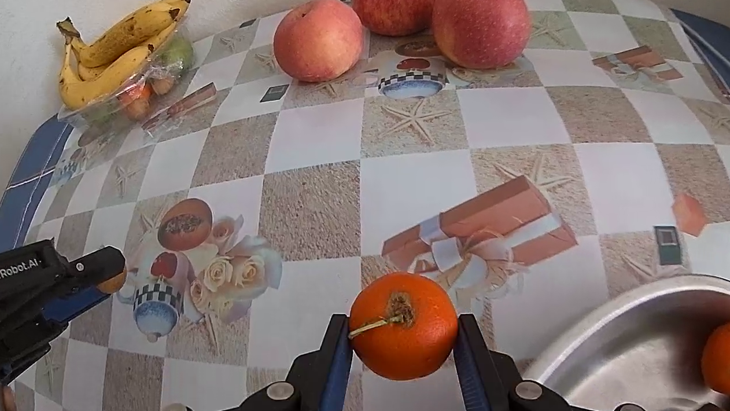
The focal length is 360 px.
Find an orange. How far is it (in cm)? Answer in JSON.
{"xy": [405, 320], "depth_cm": 10.5}
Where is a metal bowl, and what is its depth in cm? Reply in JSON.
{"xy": [637, 348], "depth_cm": 14.8}
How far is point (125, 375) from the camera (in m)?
0.181
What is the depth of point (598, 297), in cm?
16.9
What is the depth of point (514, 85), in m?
0.240
